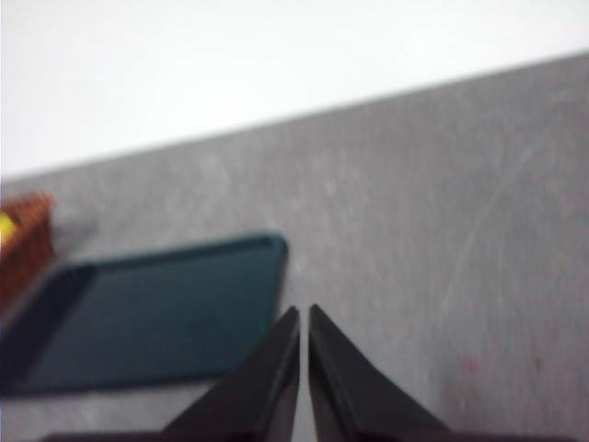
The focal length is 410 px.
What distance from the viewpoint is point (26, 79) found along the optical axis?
70.8cm

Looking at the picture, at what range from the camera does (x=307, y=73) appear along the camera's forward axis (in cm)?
67.3

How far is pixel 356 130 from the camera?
61.7cm

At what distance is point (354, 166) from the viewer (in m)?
0.522

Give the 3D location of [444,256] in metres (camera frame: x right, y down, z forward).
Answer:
(0.118, 0.030, 0.344)

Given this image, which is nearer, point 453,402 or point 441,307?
point 453,402

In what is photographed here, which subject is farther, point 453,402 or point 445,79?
point 445,79

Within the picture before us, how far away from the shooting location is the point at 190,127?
0.736 meters

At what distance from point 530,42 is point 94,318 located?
690 millimetres

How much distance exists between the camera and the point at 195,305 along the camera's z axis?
364 mm

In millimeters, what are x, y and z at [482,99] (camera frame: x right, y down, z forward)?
(259, -172, 598)

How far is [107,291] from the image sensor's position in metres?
0.417

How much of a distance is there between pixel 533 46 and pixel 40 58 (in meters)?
0.784

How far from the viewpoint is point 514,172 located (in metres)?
0.422

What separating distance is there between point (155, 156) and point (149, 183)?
0.400 feet

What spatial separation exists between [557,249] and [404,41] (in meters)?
0.437

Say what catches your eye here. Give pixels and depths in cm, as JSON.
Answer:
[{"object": "basket", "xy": [23, 239], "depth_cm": 44.7}]
